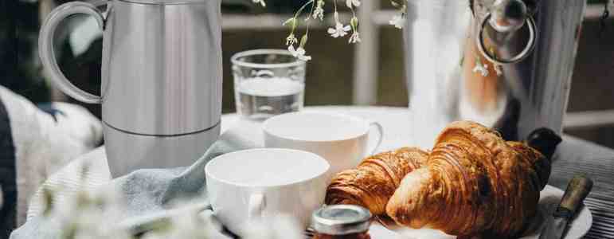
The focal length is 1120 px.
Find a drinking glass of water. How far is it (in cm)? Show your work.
Position in the image: (267, 83)
Opposite edges: (234, 81), (304, 84)
Span in pixels = √((304 − 234)² + (84 − 81)²) = 70 px
True span ≈ 8.0 cm
Distance = focal length × true span / span in pixels = 1120 × 8.0 / 70 = 128.0 cm
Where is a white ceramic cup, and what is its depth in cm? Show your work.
Position in the image: (265, 186)
Opposite edges: (208, 193), (326, 180)
Span in pixels = √((326 − 208)² + (193 − 180)²) = 119 px
True span ≈ 10.0 cm
Distance = focal length × true span / span in pixels = 1120 × 10.0 / 119 = 94.1 cm
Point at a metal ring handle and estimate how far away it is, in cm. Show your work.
Position in the image: (518, 56)
Opposite edges: (477, 45), (537, 41)
Span in pixels = √((537 − 477)² + (45 − 41)²) = 60 px
True span ≈ 5.9 cm
Distance = focal length × true span / span in pixels = 1120 × 5.9 / 60 = 110.1 cm
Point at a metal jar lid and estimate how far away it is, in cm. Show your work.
Position in the image: (341, 220)
Opposite edges: (311, 221), (370, 218)
Span in pixels = √((370 − 311)² + (221 − 218)²) = 59 px
True span ≈ 4.4 cm
Distance = focal length × true span / span in pixels = 1120 × 4.4 / 59 = 83.5 cm
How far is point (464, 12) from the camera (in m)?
1.129
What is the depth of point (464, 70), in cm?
115.6
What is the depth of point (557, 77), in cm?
116.5
